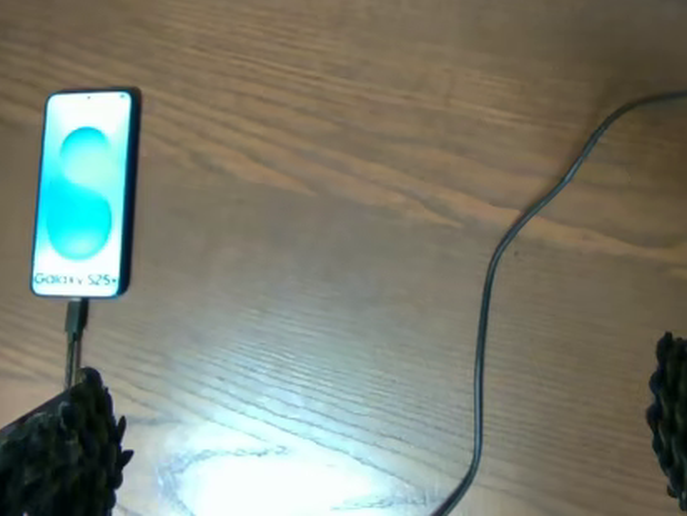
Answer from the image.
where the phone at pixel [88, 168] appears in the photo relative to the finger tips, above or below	above
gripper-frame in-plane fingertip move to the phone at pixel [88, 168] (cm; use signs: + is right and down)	-21.2, 6.7
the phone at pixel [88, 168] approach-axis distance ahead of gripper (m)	0.312
